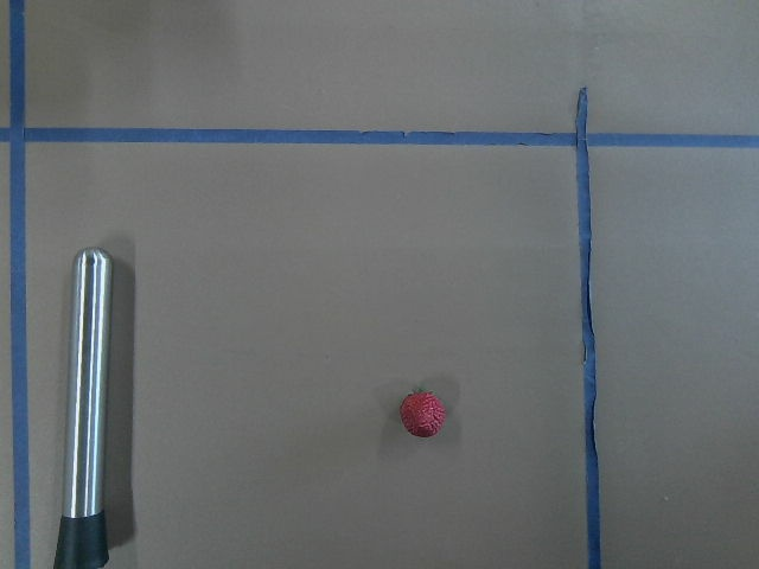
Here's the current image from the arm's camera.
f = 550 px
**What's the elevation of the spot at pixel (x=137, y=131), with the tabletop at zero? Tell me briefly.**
It's 0 mm up.

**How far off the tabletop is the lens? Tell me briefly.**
It's 393 mm up.

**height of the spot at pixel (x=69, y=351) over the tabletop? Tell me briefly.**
It's 15 mm up.

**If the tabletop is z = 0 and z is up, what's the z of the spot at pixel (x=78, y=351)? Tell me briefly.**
Its height is 19 mm.

